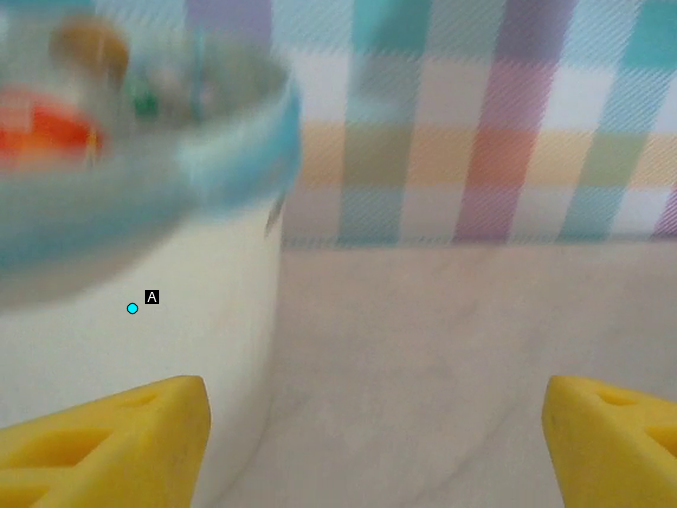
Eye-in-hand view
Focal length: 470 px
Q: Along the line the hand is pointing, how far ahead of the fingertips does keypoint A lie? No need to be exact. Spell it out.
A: Four inches.
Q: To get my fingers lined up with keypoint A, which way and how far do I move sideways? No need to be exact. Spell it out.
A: Left four inches.
